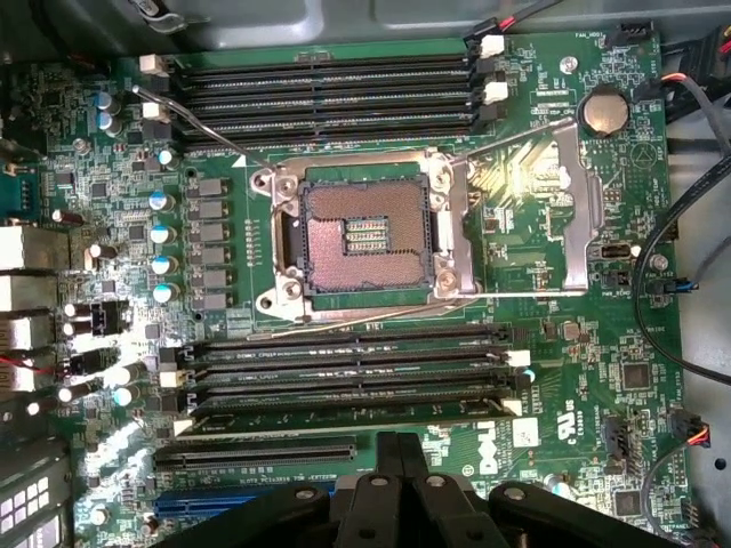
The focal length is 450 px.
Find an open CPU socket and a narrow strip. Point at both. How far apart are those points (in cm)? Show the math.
Open CPU socket: pixel (366, 235), depth ≈ 20.8 cm
Narrow strip: pixel (343, 413), depth ≈ 19.4 cm
Offset across the image ≈ 7.9 cm
Depth offset = 20.8 − 19.4 = 1.4 cm
Total distance = √(offset across the image² + depth offset²) = √(7.9² + 1.4²) = 8.0 cm
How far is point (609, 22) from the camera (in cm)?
20.7
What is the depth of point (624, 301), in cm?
20.9
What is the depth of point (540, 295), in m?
0.207
